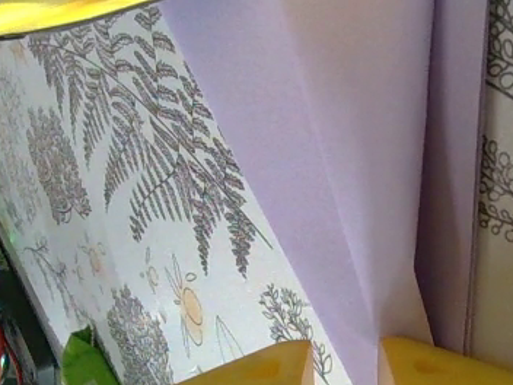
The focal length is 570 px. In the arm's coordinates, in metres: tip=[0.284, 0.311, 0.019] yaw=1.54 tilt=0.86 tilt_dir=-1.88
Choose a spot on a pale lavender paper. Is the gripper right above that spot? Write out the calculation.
Pale lavender paper: pixel (305, 50)
Where the gripper would land: (378, 348)
Offset right in the picture ≈ -0.012 m
Offset up in the picture ≈ 0.051 m
Picture right, in the arm's axes = (cos(yaw), sin(yaw)) = (cos(1.54), sin(1.54)) = (0.031, 1.000)
Picture up, in the arm's axes = (-sin(yaw), cos(yaw)) = (-1.000, 0.031)
Move = offset right × picture right + offset up × picture up = -0.012 × (0.031, 1.000) + 0.051 × (-1.000, 0.031) = (-0.051, -0.010) m
New position = tip + move = (0.284, 0.311) + (-0.051, -0.010) = (0.233, 0.301) m
Distance to move = √((-0.051)² + (-0.010)²) = 0.052 m
Lined up (within 0.02 m)? 0.052 ≥ 0.02, so no
